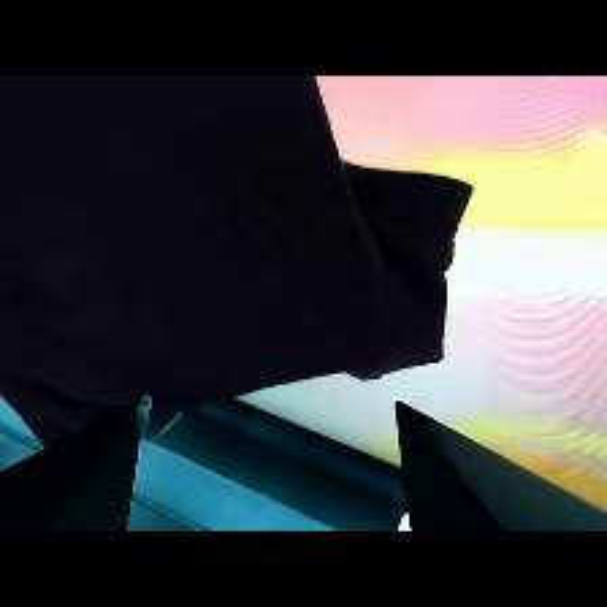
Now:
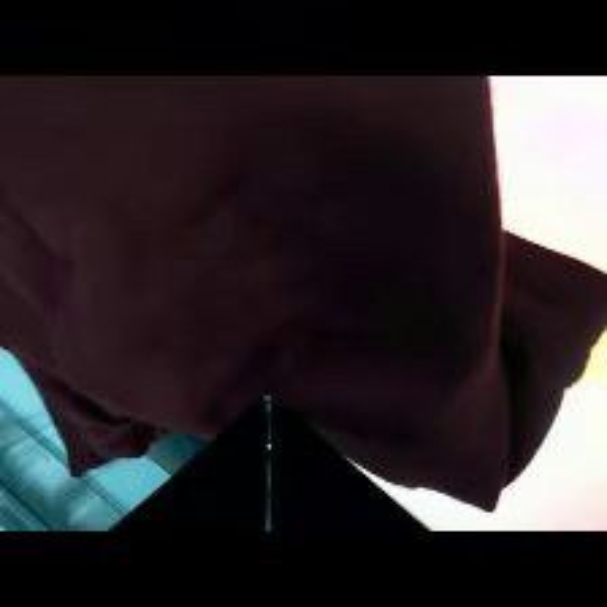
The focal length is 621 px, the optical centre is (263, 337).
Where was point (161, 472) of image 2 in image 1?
[164, 452]
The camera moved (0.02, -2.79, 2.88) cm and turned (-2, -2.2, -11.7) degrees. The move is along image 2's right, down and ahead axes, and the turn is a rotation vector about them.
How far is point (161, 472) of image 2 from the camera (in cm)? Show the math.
In image 1: (164, 452)
Lens distortion: small
With the camera's turn undone = (164, 452) rotated by (2, 2.2, 11.7) degrees = (170, 409)
Disparity in y = 409 - 472 = -63 px
Pixels from centre = 409 - 337 = 72 px
Depth = (focal length * move down - pixels from centre * move ahead) / disparity = (621 * (-2.79) - 72 * 2.88) / (-63) = (-1732.59 - 207.36) / (-63) = -1939.95 / (-63) = 30.8 cm
